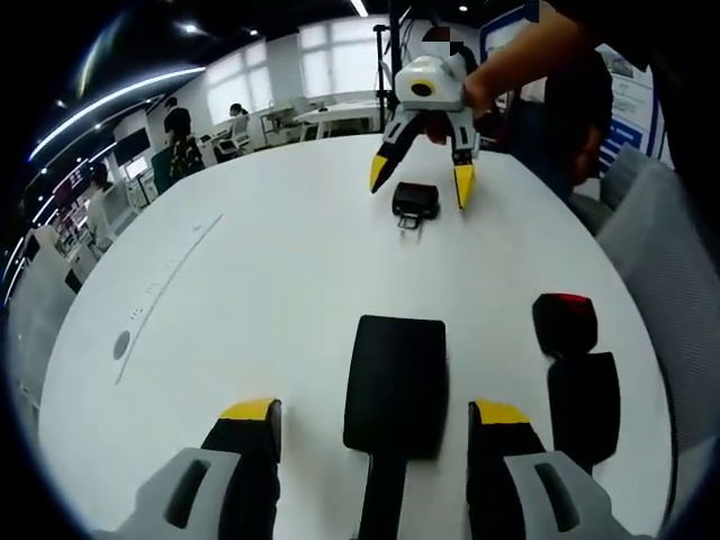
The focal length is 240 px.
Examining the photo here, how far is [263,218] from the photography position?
0.945 feet

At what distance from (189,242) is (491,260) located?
0.402 metres

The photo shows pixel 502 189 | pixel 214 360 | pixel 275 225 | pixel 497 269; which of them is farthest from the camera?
pixel 502 189

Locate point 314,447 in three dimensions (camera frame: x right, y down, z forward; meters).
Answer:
(-0.034, 0.090, 0.113)

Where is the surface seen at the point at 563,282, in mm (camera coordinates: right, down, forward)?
(186, -7, 180)

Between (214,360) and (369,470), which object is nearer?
(369,470)

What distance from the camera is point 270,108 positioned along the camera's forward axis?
2.859m

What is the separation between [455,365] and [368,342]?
62 mm

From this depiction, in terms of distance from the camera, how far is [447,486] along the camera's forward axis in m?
0.092

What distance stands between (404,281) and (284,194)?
0.859 feet

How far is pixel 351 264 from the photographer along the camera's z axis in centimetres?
21.1

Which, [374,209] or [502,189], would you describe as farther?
[502,189]

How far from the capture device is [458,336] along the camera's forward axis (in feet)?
0.510

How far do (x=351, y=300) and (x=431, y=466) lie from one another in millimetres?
130

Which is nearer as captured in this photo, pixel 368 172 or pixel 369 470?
pixel 369 470

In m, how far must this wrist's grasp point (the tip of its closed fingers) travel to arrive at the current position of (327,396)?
0.037

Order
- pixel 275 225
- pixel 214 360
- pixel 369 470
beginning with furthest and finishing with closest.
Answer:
pixel 275 225, pixel 214 360, pixel 369 470

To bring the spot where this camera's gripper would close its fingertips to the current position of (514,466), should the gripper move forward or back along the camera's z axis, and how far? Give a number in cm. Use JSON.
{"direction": "back", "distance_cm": 6.5}

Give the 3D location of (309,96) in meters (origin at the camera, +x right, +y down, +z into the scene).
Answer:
(-1.007, -3.083, 2.764)

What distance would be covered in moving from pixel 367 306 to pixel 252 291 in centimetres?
10.8

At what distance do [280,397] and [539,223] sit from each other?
1.102 ft

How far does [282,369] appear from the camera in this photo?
0.483ft

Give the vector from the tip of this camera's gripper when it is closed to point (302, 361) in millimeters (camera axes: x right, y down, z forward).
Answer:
(-51, -10, 35)

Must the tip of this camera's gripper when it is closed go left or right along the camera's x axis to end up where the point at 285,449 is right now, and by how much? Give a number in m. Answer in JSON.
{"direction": "left", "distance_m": 0.055}

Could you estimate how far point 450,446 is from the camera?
0.108 meters

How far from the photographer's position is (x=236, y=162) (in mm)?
587

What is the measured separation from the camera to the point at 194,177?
2.016 ft
